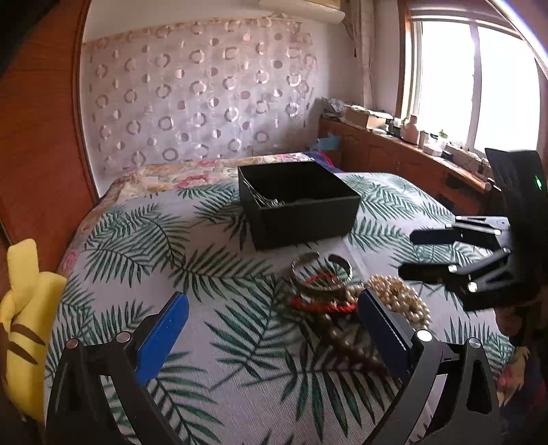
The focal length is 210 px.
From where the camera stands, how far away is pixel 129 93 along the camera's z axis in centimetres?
125.1

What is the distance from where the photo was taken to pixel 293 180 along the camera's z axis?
32.6 cm

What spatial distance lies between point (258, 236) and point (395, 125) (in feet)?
6.362

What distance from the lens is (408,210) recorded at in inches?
13.03

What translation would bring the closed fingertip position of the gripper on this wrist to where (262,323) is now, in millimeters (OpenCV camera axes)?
(-10, 42, 36)

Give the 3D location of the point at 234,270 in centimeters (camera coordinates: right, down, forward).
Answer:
(-4.0, 3.9, 21.3)

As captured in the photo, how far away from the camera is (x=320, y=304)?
16.8 centimetres

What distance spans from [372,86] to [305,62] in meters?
0.737

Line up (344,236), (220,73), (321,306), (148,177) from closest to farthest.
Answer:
(321,306) → (344,236) → (148,177) → (220,73)

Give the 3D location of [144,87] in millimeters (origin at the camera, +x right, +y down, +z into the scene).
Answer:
(-1169, -1311, 1282)

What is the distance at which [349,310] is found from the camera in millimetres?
157

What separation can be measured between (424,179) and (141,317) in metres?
1.532

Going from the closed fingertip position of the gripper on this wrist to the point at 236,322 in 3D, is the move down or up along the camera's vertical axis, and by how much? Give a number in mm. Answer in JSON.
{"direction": "down", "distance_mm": 41}

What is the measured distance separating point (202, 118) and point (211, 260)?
1928 mm

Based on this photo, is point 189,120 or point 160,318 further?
point 189,120

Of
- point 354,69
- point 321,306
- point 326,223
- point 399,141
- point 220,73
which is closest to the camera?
point 321,306

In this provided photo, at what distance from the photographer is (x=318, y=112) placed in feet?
6.565

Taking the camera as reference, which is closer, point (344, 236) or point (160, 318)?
point (160, 318)

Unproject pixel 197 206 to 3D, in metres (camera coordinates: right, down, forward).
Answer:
(-0.120, -0.042, 0.313)

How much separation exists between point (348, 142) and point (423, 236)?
72.55 inches

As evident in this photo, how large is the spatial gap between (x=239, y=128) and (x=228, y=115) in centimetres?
17.9

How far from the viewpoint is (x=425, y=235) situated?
7.41 inches

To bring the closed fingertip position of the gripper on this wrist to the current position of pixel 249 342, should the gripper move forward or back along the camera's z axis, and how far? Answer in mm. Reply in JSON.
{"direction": "forward", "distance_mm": 21}

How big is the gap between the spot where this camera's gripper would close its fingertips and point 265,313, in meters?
0.057

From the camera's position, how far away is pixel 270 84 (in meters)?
1.675

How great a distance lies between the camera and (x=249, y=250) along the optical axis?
0.238 meters

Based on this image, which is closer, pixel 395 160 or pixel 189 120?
pixel 395 160
